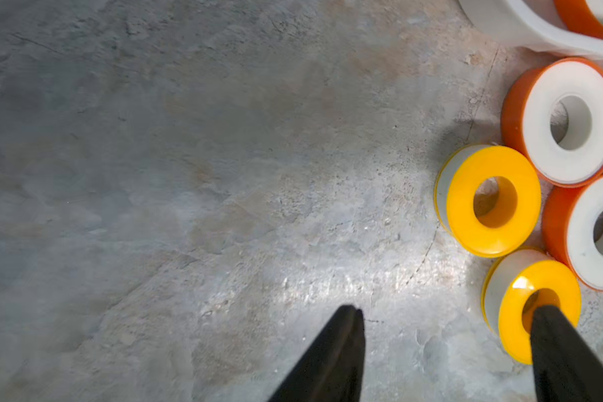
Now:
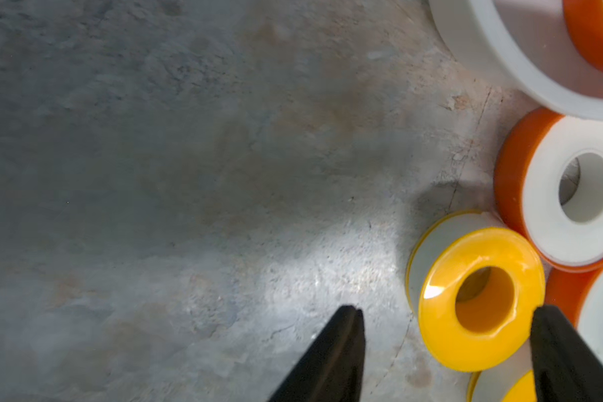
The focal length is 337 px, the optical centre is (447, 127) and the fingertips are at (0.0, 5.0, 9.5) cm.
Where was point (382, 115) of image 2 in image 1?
[417, 65]
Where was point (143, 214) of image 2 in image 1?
[253, 125]
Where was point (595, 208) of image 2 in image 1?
[580, 140]
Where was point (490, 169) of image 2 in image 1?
[497, 112]
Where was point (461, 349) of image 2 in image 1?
[480, 239]
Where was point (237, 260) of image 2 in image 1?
[314, 166]
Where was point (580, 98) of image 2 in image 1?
[569, 34]
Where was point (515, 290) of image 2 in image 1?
[518, 196]
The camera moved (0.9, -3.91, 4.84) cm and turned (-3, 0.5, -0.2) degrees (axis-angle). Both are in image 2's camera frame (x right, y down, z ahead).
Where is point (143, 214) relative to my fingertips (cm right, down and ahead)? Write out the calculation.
In image 1: (253, 125)
Lens distortion: small
Without the rotation = (253, 125) rotated by (3, -0.5, 0.2) degrees = (249, 107)
Parallax in y = 107 - 214 = -107 px
Pixels from centre = 107 - 127 = -20 px
Depth = (focal length × move down - pixels from centre × move ahead) / parallax = (337 × (-3.91) - (-20) × 4.84) / (-107) = (-1317.67 - (-96.8)) / (-107) = -1220.87 / (-107) = 11.4 cm
Right of the camera ≈ -10.3 cm
Down from the camera ≈ 2.7 cm
From the fingertips = (right, down, depth) - fingertips = (-10.3, 2.7, 11.4) - (0.0, 5.0, 9.5) = (-10.3, -2.3, 1.9) cm
Between the fingers? no
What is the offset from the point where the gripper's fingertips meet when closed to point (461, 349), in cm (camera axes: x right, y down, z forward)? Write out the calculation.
In image 1: (480, 239)
Lens distortion: small
Without the rotation = (480, 239) rotated by (3, -0.5, 0.2) degrees = (476, 220)
Parallax in y = 220 - 349 = -129 px
Pixels from centre = 220 - 127 = 93 px
Depth = (focal length × move down - pixels from centre × move ahead) / parallax = (337 × (-3.91) - 93 × 4.84) / (-129) = (-1317.67 - 450.12) / (-129) = -1767.79 / (-129) = 13.7 cm
Right of the camera ≈ 0.5 cm
Down from the camera ≈ 8.5 cm
From the fingertips = (right, down, depth) - fingertips = (0.5, 8.5, 13.7) - (0.0, 5.0, 9.5) = (0.5, 3.5, 4.2) cm
Between the fingers? no
